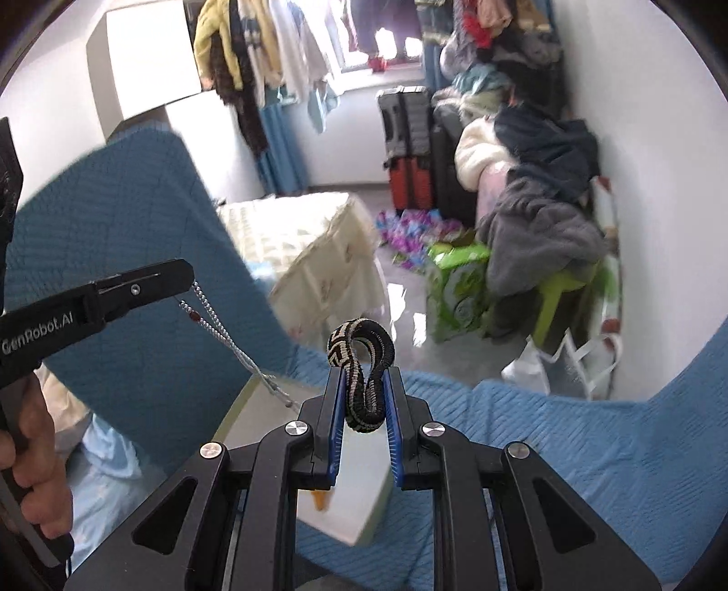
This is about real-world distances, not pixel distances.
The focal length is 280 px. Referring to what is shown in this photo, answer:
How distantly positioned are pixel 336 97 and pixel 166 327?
177.0cm

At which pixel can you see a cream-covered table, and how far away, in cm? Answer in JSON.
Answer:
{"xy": [309, 245], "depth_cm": 65.0}

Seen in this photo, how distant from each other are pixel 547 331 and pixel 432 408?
475mm

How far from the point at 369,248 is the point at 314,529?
768mm

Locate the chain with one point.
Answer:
[218, 327]

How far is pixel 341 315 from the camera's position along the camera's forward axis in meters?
0.82

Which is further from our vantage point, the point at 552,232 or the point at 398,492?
the point at 552,232

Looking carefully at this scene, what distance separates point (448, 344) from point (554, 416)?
645 millimetres

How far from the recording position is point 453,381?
44.3 cm

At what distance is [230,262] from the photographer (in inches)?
16.21

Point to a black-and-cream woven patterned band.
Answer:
(362, 358)

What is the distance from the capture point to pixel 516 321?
896 mm

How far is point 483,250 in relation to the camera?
0.81 m

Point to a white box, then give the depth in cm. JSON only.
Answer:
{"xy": [359, 495], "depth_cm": 33.2}

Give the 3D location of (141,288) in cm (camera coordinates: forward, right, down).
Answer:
(10.6, -10.8, -0.7)

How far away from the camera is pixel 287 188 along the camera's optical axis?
233.6 cm

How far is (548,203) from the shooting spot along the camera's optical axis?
56.5 cm

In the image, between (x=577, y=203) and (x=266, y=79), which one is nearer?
(x=577, y=203)

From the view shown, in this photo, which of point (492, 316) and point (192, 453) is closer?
point (192, 453)

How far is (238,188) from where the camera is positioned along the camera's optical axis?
214.7cm

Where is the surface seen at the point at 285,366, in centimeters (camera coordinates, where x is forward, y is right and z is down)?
(53.4, -14.9, 12.7)

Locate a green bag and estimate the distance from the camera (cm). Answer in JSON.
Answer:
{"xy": [455, 282], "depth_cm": 83.0}

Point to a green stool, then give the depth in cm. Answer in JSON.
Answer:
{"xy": [548, 312], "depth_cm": 61.6}
